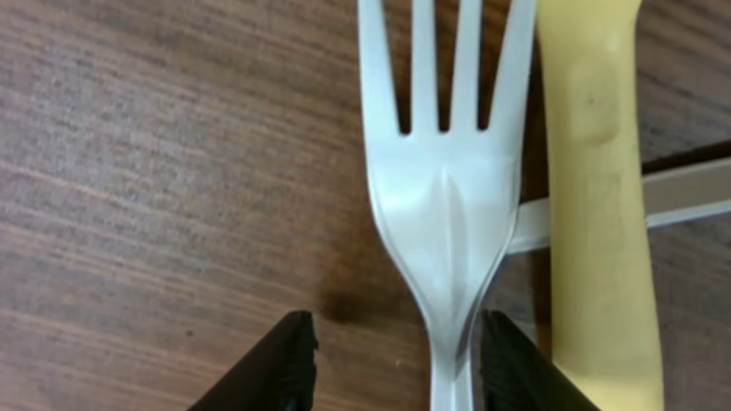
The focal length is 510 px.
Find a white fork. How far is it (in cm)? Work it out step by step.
Pixel: (443, 176)
Endpoints: (370, 191), (518, 191)
Apparent span = 518 - 370 = 148 px
True span ~ 2.6 cm
Depth = focal length * true span / apparent span = 510 * 2.6 / 148 = 9.0 cm
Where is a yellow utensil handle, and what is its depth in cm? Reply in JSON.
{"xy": [607, 337], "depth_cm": 9.1}
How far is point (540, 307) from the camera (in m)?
0.104
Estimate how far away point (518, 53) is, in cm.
7.8
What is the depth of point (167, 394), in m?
0.115
